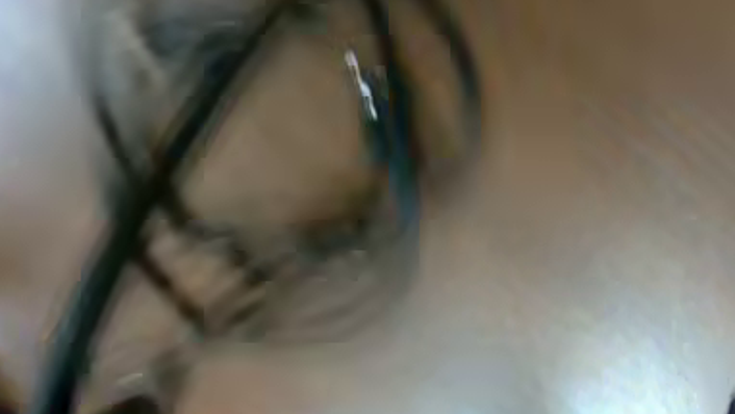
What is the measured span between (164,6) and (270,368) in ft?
0.588

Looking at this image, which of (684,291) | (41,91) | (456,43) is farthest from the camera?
(41,91)

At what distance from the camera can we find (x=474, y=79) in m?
0.234

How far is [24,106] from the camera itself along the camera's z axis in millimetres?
284

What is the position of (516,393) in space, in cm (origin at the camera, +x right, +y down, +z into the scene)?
(7.3, 9.1, 29.9)

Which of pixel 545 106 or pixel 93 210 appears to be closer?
pixel 545 106

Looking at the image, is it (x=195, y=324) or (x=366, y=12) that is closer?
(x=366, y=12)

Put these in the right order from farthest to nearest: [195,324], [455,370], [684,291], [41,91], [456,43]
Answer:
[195,324] > [455,370] > [41,91] > [684,291] > [456,43]

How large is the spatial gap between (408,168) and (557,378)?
0.125 meters

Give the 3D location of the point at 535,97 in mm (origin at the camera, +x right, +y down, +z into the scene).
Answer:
(64, -42, 231)

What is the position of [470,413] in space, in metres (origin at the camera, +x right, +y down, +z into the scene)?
(0.052, 0.103, 0.311)

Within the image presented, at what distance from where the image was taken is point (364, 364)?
31.2 cm

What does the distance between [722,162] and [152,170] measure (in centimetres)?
23.6

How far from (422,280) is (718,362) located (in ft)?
0.456

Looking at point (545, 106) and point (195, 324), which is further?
point (195, 324)

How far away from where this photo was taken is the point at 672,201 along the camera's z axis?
236mm

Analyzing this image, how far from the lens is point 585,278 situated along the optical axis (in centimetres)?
26.1

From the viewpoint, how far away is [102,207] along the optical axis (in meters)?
0.299

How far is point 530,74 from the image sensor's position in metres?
0.227

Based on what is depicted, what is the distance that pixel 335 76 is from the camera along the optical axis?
0.246 metres

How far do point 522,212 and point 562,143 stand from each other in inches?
1.36

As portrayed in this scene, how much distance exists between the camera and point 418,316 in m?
0.290

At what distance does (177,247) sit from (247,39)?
0.357 feet
